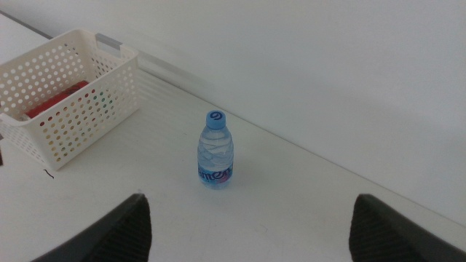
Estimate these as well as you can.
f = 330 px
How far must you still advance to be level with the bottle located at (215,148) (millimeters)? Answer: 400 mm
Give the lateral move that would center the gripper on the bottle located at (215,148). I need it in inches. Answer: Left 1.4 in
